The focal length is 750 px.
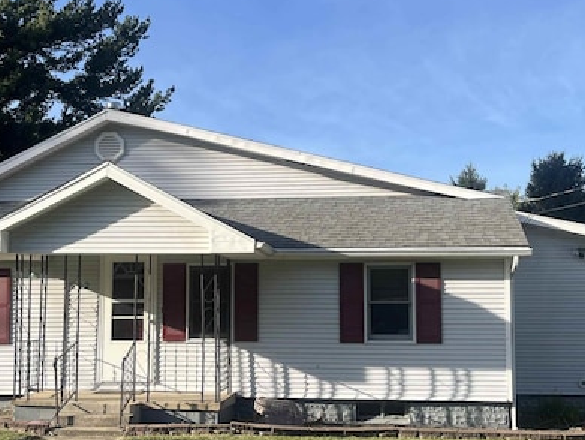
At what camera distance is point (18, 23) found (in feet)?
79.2

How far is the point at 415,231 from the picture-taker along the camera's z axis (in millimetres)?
12265

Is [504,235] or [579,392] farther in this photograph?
[579,392]

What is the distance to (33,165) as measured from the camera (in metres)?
14.3

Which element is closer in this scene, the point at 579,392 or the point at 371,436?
the point at 371,436

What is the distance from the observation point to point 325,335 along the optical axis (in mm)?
12165

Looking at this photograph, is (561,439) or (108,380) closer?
(561,439)

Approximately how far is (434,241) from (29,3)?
18.0 m

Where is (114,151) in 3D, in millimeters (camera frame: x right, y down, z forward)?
(-3382, -1289, 14209)

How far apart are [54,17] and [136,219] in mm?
15751

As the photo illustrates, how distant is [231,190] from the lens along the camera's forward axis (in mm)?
14220

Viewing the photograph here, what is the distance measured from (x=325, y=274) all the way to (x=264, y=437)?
320 cm

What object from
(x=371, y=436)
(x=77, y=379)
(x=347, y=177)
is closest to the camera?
(x=371, y=436)

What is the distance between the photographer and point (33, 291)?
1273 cm

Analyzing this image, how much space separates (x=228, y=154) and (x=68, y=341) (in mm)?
4549

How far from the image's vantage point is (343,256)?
39.0ft

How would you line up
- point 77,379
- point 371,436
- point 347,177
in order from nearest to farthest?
point 371,436, point 77,379, point 347,177

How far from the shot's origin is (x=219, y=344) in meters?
11.8

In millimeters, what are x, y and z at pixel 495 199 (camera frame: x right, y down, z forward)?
(3661, -352, 13822)

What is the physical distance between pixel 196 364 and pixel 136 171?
4.01 metres

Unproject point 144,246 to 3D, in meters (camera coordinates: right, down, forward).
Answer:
(-2.17, 0.38, 10.89)

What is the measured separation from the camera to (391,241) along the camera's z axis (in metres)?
11.9

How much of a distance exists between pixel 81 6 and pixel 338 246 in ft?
56.9
